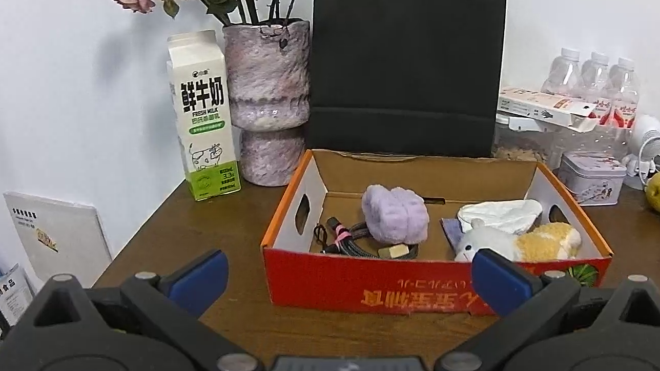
### In the real world, how wide is the vase @ x=268, y=76? Round it. Write numbers in words.
Eleven centimetres.

### depth from camera for the milk carton @ x=197, y=69
Round it. Write numbers in words.
Forty-six centimetres.

### Report the depth value at the vase @ x=268, y=76. Round it. Write numbers in words.
Forty-nine centimetres.

